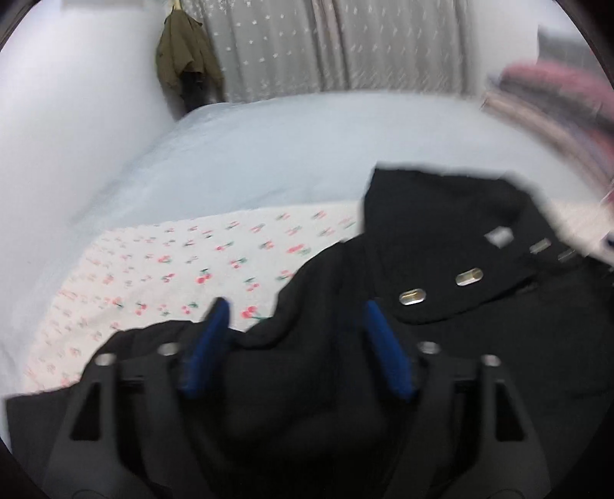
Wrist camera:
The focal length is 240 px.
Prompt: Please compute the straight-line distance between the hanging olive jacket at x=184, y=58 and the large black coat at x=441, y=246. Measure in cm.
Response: 185.4 cm

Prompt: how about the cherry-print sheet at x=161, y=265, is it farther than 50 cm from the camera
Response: No

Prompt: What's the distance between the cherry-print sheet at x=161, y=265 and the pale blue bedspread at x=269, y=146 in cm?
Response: 31.6 cm

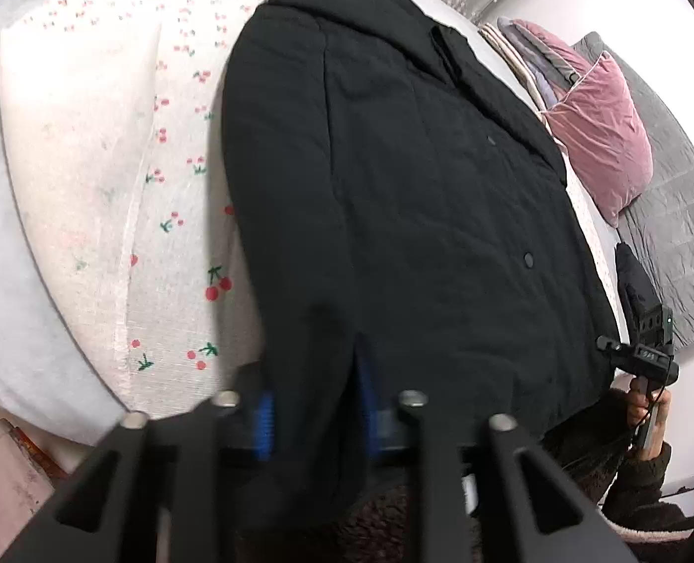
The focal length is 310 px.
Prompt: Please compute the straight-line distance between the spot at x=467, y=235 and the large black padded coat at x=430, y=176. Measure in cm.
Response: 5.2 cm

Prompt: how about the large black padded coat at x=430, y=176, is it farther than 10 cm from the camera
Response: Yes

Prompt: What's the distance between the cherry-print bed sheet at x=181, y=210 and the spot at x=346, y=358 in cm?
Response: 10.8 cm

